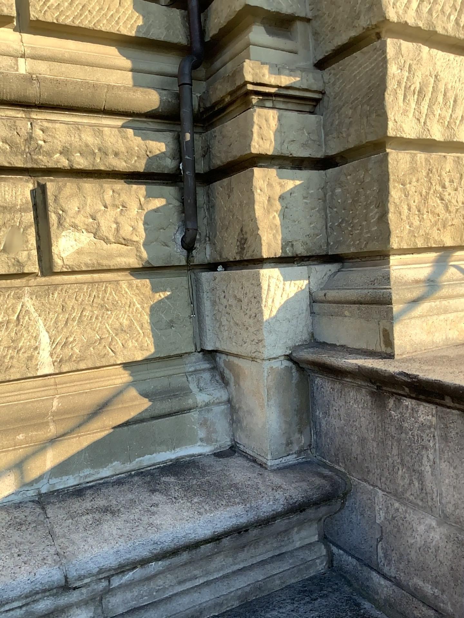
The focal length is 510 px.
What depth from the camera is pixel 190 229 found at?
2.90 meters

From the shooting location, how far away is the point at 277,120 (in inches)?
103

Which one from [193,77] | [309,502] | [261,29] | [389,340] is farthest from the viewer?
[193,77]

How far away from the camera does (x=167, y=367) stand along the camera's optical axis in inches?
114

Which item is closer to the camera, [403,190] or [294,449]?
[403,190]

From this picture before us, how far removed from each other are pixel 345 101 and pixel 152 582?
2425mm

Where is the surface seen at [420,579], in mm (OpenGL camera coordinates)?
(792, -1159, -2141)

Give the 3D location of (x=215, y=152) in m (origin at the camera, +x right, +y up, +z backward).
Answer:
(-0.09, 0.84, -2.85)

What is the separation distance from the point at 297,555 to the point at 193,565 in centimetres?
57

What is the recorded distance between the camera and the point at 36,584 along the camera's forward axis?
1.83m

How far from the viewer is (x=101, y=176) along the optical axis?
8.66ft

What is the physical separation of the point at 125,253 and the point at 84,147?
0.57 m

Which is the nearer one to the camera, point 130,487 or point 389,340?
point 389,340

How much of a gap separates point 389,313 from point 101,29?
2.10 m

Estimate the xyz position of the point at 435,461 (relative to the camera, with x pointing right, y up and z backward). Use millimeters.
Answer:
(808, -630, -2031)

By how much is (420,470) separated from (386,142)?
1.44 metres

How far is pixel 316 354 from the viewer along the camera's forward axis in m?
2.47

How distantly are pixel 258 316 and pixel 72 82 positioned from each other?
1.50m

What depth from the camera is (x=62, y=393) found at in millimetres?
2588

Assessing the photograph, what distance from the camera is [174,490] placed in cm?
240

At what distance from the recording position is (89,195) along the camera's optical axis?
261cm

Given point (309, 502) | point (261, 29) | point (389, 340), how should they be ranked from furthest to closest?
point (261, 29), point (309, 502), point (389, 340)
